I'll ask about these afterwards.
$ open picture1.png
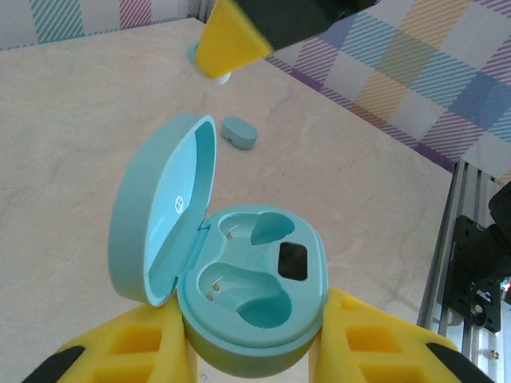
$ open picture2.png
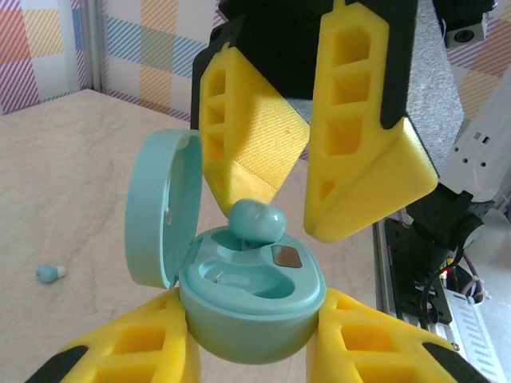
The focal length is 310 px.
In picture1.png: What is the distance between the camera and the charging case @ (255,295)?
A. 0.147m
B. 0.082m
B. 0.082m
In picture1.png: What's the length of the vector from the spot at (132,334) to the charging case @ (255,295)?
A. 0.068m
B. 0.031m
B. 0.031m
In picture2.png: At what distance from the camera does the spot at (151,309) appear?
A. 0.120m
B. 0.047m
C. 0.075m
C. 0.075m
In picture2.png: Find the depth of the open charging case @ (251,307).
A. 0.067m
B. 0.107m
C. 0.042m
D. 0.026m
A. 0.067m
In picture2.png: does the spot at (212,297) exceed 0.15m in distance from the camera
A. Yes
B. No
B. No
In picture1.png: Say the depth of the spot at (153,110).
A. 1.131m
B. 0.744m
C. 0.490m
C. 0.490m
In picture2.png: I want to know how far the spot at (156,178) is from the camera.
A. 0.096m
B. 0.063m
B. 0.063m
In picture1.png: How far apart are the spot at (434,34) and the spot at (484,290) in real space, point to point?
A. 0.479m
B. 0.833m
A. 0.479m
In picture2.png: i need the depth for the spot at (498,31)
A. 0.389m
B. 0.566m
B. 0.566m
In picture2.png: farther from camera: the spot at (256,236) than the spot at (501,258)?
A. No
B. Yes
A. No
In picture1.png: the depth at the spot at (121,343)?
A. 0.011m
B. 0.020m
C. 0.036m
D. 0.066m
D. 0.066m
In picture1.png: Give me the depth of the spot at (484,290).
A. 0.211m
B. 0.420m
B. 0.420m
